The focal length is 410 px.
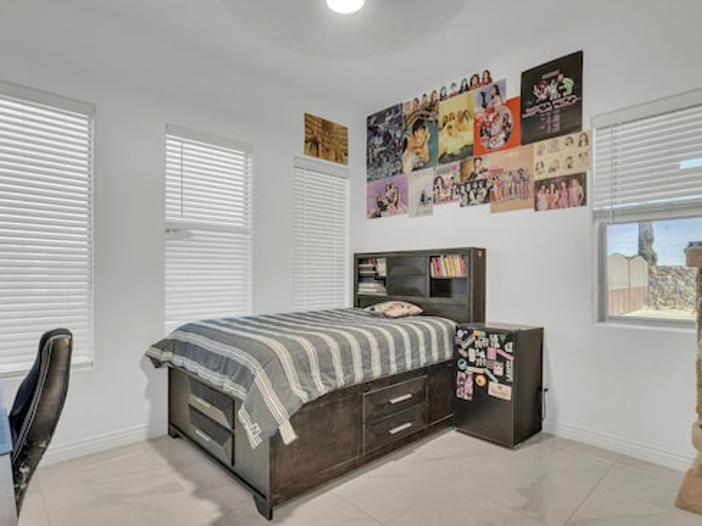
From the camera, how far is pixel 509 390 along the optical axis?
2.70 metres

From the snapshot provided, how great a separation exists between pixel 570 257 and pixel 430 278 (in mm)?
1092

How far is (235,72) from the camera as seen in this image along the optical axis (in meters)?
3.38

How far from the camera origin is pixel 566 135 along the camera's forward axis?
2.91 meters

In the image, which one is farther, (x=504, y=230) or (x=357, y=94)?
(x=357, y=94)

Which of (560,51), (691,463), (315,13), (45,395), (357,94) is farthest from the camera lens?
(357,94)

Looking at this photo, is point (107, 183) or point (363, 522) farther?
point (107, 183)

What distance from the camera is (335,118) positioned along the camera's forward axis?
4086 millimetres

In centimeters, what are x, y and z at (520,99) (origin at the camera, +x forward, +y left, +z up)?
(314, -128, 123)

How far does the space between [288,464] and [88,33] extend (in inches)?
115

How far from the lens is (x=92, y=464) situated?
243 cm

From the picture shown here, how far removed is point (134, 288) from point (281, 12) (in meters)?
2.04

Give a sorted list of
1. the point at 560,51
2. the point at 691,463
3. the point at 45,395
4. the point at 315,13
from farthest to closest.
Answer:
the point at 560,51 > the point at 691,463 > the point at 315,13 > the point at 45,395

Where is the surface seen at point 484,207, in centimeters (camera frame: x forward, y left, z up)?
(337, -109, 45)

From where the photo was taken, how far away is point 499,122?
326 centimetres

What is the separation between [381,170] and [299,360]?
263 centimetres

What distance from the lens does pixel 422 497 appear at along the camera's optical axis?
209cm

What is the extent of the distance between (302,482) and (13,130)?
262 cm

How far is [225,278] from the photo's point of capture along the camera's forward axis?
10.9 ft

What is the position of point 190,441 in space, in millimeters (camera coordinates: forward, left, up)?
(2657, 1062, -1187)

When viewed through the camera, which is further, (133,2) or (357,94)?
(357,94)

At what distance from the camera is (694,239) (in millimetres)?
2499

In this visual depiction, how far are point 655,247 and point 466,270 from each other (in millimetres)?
1221
